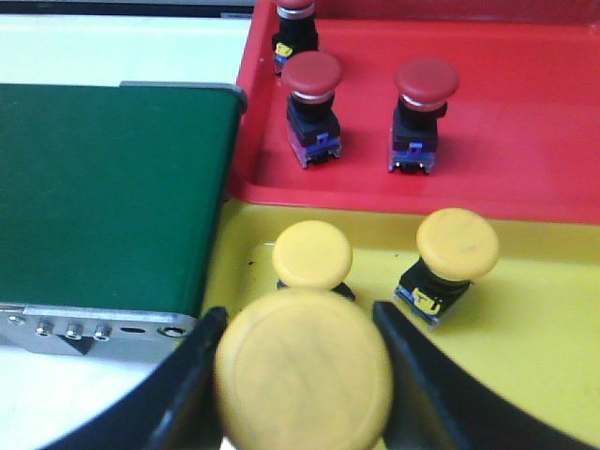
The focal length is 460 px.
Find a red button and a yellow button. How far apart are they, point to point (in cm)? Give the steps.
Red button: at (311, 72), depth ≈ 28.6 cm
Yellow button: at (303, 369), depth ≈ 8.6 cm
Difference across the image ≈ 11.6 cm
Depth difference = 28.6 − 8.6 = 20.0 cm
Straight-line distance = √(difference across the image² + depth difference²) = √(11.6² + 20.0²) = 23.1 cm
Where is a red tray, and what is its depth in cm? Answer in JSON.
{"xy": [517, 157], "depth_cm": 33.9}
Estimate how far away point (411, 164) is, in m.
0.323
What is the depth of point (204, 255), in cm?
23.4
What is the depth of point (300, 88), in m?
0.283
